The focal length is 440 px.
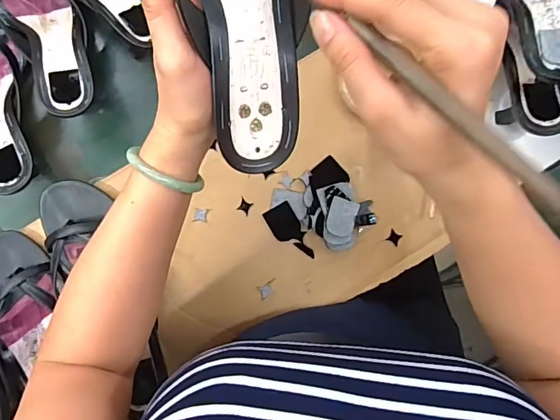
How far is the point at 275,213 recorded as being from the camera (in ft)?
1.524

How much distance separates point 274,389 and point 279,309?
0.225m

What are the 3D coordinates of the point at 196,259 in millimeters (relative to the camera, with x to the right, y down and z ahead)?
(-91, 52, 457)

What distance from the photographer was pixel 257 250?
1.527 feet

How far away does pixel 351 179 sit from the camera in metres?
0.480

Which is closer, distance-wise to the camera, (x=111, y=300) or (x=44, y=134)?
(x=111, y=300)

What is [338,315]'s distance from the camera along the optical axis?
1.441 ft

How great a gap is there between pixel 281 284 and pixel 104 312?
0.686 ft

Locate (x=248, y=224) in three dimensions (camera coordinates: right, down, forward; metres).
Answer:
(-0.036, 0.016, 0.464)

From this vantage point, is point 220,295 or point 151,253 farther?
point 220,295

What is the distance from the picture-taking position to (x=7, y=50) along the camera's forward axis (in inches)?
16.64

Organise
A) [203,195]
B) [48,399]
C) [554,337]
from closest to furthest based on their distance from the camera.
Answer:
1. [48,399]
2. [554,337]
3. [203,195]

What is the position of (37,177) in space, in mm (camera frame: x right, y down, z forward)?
(-278, -37, 466)

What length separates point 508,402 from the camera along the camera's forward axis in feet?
0.812

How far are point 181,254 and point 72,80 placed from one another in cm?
21.3

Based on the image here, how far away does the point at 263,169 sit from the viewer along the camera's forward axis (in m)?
0.294

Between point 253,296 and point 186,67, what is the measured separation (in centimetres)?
28.0

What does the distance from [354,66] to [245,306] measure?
30.9cm

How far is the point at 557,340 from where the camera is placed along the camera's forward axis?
0.319m

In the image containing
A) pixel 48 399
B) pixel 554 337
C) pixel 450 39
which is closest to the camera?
pixel 450 39

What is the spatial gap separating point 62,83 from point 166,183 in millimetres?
224

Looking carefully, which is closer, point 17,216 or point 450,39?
point 450,39

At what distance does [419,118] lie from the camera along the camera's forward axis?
22.3 cm
